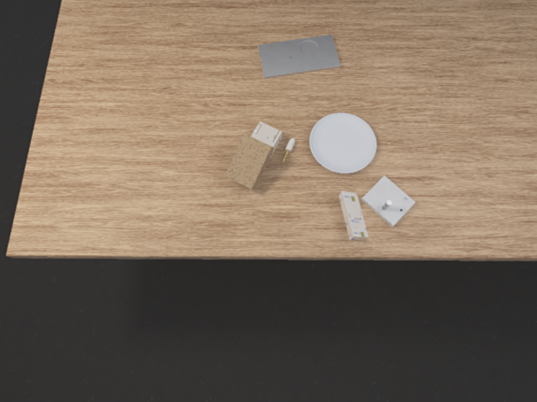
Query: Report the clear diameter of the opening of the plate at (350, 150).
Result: about 0.141 m
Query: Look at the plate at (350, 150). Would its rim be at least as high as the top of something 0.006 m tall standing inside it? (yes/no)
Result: yes
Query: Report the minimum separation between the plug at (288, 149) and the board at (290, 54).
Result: about 0.166 m
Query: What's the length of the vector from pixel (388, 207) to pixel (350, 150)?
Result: about 0.150 m
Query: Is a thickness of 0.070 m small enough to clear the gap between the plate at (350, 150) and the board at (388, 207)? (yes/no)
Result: no
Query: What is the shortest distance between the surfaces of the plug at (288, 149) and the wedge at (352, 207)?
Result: about 0.138 m
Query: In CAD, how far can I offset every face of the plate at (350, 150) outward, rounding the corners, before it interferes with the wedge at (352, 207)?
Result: about 0.044 m
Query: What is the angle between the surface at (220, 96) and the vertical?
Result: about 90°
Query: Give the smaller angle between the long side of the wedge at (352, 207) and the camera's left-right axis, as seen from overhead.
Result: about 80°
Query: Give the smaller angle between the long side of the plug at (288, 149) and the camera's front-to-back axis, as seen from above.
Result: about 23°
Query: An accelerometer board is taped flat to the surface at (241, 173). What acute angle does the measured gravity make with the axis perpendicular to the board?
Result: about 22°
